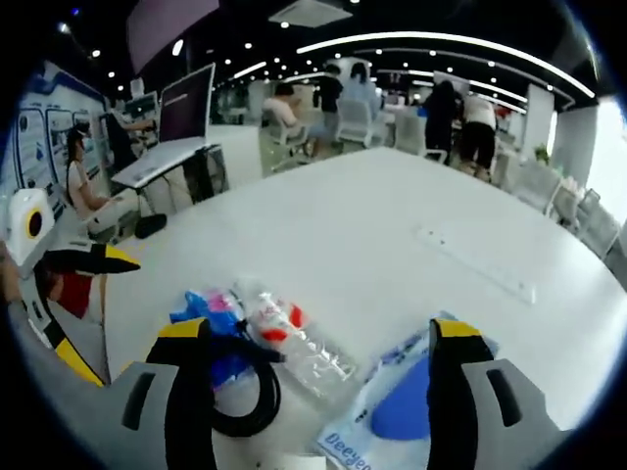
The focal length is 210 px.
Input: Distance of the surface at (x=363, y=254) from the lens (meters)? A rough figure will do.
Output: Roughly 0.33 m from the viewpoint.
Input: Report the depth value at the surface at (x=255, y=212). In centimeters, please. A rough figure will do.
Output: The camera is 44 cm from the surface at (x=255, y=212).
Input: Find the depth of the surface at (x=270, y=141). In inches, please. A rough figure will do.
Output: The depth is 102 in.
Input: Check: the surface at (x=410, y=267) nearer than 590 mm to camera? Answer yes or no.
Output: Yes
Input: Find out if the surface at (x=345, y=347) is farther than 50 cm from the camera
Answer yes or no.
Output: No
